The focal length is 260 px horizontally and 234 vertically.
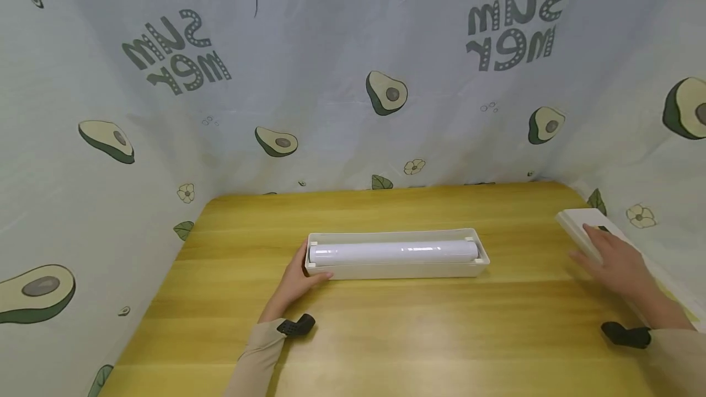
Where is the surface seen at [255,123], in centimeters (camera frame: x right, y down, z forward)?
(-19.7, -18.8, 58.3)

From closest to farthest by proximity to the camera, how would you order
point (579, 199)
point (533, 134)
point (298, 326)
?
1. point (298, 326)
2. point (533, 134)
3. point (579, 199)

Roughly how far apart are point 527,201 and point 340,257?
19.50 inches

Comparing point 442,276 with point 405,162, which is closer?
point 442,276

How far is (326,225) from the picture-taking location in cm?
61.7

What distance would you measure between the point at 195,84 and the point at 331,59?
11.04 inches

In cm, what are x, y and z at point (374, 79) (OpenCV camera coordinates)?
(6.4, -25.9, 50.4)

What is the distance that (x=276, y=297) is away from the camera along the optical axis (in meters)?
0.45

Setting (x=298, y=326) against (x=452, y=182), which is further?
(x=452, y=182)

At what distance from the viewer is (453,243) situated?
19.72 inches

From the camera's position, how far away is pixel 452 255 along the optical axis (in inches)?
19.33

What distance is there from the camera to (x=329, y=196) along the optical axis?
2.299 ft

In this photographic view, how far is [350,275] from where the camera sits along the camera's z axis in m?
0.50

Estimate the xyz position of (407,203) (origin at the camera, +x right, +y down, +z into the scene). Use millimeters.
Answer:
(166, 14, 649)

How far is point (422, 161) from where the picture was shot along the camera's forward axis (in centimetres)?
65.4

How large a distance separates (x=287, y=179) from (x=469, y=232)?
0.47m

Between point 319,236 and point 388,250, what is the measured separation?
14.3cm

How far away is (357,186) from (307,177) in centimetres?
14.3

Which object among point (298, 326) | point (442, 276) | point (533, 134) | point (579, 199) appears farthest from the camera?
point (579, 199)

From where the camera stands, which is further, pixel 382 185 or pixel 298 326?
pixel 382 185

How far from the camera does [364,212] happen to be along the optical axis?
24.95 inches

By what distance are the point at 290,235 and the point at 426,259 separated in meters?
0.31

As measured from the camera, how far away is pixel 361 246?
508 millimetres
